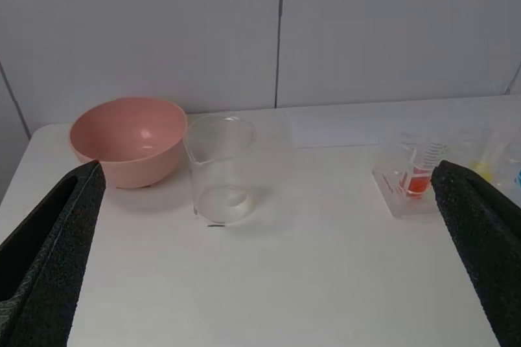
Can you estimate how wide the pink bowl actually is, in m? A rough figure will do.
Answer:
0.14
